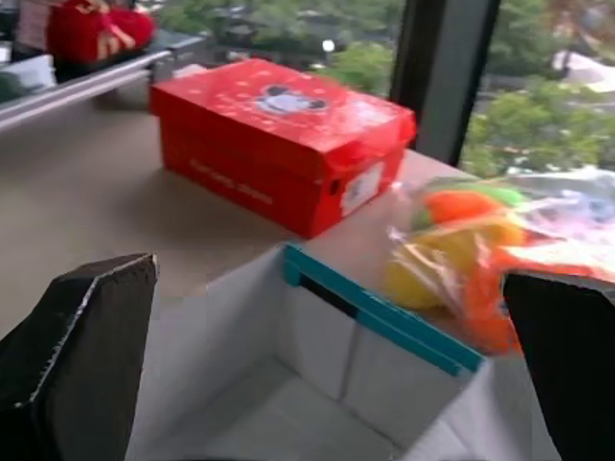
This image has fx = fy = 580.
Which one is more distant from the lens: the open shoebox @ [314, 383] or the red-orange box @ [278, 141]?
red-orange box
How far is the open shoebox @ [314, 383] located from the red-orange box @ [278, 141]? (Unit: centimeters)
22.5
